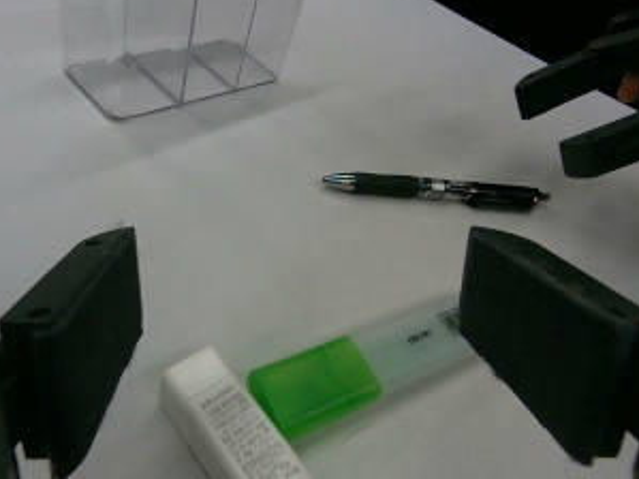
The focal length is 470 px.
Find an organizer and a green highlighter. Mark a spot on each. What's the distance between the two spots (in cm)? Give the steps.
Organizer: at (178, 31), depth ≈ 23.1 cm
Green highlighter: at (317, 385), depth ≈ 15.0 cm
Gap across the image ≈ 16.0 cm
Depth gap = 23.1 - 15.0 = 8.1 cm
Straight-line distance = sqrt(gap across the image^2 + depth gap^2) = sqrt(16.0^2 + 8.1^2) = 17.9 cm
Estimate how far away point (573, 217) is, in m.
0.292
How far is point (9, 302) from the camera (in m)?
0.161
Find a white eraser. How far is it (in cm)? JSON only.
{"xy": [229, 430], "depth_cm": 12.9}
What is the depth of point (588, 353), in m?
0.069
